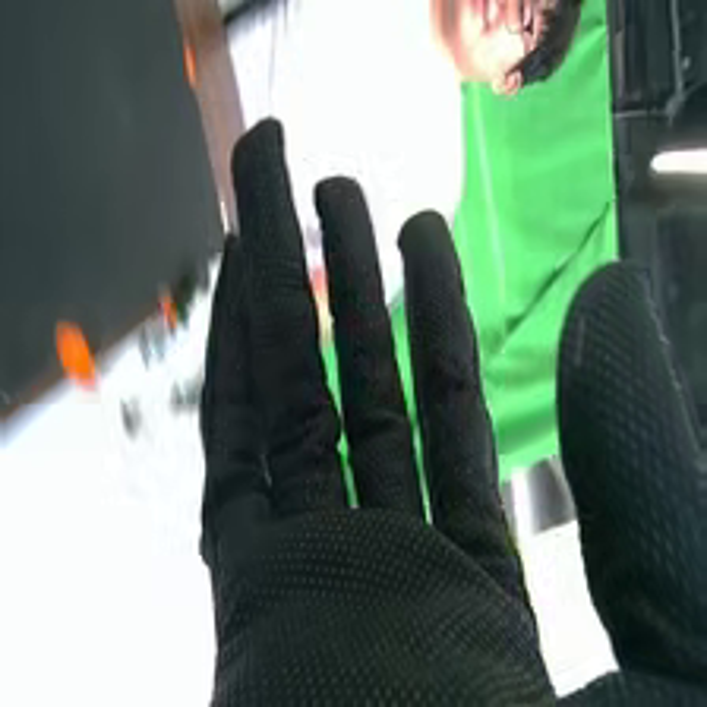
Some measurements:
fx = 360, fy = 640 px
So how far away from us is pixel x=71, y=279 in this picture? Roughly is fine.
~0.20 meters
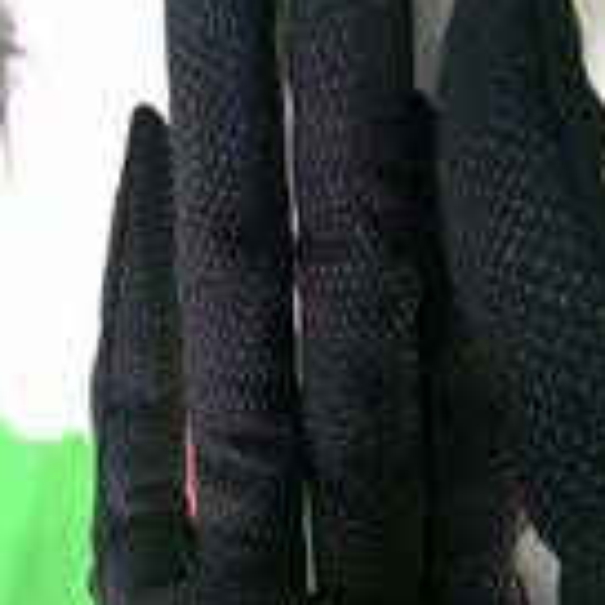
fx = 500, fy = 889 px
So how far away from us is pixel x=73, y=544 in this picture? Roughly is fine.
~1.26 meters
